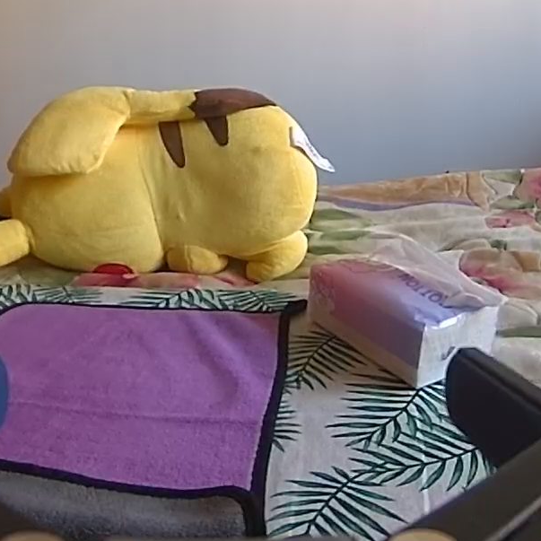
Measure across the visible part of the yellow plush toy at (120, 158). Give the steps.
Real size: about 21.5 cm
Endpoints: (120, 88), (120, 264)
Apparent size = 264 - 88 = 176 px
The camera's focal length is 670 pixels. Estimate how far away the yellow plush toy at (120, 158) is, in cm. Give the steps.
Depth = focal length * real size / apparent size = 670 * 21.5 / 176 = 81.8 cm
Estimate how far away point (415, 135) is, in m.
1.739
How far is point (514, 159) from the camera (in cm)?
171.1
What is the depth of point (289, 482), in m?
0.384
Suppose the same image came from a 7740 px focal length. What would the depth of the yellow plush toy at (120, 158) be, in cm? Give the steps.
Depth = focal length * real size / apparent size = 7740 * 21.5 / 176 = 945.5 cm
